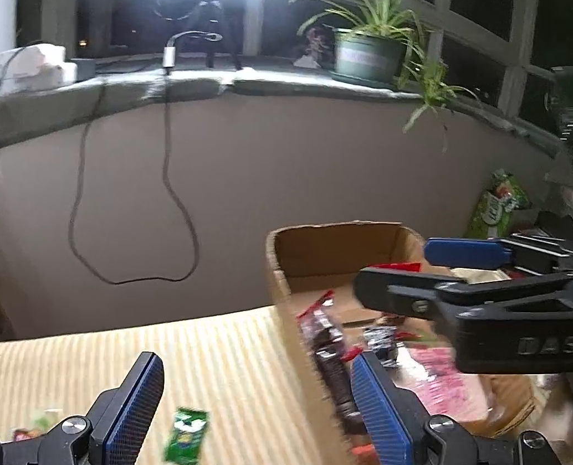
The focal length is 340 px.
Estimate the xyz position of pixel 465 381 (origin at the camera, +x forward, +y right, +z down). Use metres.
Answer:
(0.227, 0.146, 0.114)

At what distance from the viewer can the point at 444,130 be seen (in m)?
0.693

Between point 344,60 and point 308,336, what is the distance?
23.22 inches

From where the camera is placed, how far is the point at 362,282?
0.525 feet

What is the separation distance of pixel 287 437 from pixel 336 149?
51.9 cm

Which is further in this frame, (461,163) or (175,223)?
(461,163)

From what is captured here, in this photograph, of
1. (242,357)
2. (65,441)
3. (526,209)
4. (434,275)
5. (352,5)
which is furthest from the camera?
(352,5)

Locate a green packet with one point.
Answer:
[185, 429]

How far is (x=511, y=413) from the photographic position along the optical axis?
204 mm

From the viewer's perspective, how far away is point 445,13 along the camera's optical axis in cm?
127.1

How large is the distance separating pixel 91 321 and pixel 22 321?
16.8 centimetres

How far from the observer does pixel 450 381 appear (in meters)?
0.226

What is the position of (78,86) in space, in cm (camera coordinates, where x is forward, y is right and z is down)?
(41.7, -31.0, -23.4)

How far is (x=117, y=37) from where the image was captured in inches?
39.16

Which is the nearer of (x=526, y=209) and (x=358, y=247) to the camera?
(x=358, y=247)

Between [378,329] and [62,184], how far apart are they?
1.661 ft

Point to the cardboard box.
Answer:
(292, 344)

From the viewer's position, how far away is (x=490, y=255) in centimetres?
18.9

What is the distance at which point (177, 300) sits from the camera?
2.171 ft
